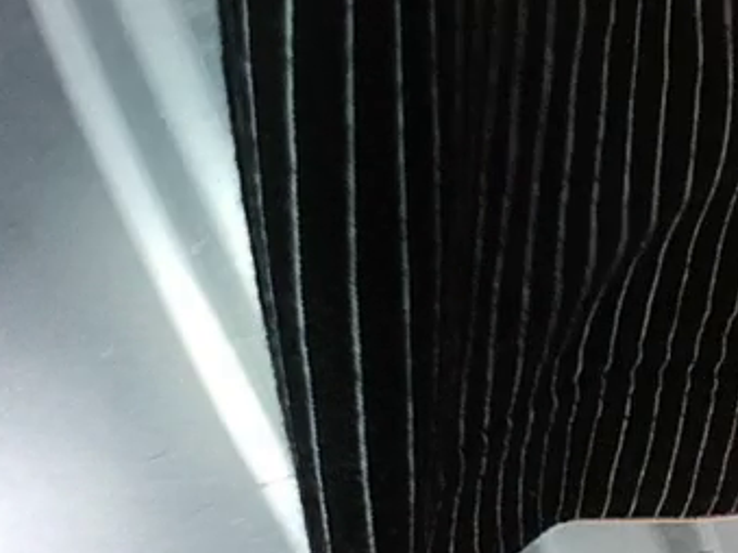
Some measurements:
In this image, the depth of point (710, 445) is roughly 12.3 cm.
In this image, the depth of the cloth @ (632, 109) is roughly 11.4 cm.
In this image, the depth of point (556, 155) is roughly 11.5 cm.
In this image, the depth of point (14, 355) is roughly 16.3 cm.
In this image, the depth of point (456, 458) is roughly 11.7 cm.
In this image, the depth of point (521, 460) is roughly 12.4 cm.
